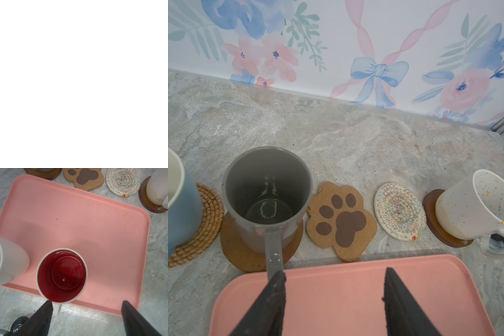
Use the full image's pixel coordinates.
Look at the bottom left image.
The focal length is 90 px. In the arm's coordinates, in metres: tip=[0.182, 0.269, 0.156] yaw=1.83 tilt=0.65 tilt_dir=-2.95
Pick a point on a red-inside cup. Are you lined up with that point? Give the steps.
Red-inside cup: at (61, 275)
Where the gripper would land, going straight down: (83, 292)
Gap right in the picture ≈ -0.051 m
Gap up in the picture ≈ 0.023 m
Picture right, in the arm's axes = (cos(yaw), sin(yaw)) = (cos(1.83), sin(1.83)) = (-0.256, 0.967)
Picture up, in the arm's axes = (-sin(yaw), cos(yaw)) = (-0.967, -0.256)
Move = gap right × picture right + gap up × picture up = -0.051 × (-0.256, 0.967) + 0.023 × (-0.967, -0.256) = (-0.009, -0.055) m
New position = tip + move = (0.182, 0.269) + (-0.009, -0.055) = (0.173, 0.214) m
Length of the move = √((-0.009)² + (-0.055)²) = 0.056 m
Lined up (within 0.02 m)? 0.056 ≥ 0.02, so no
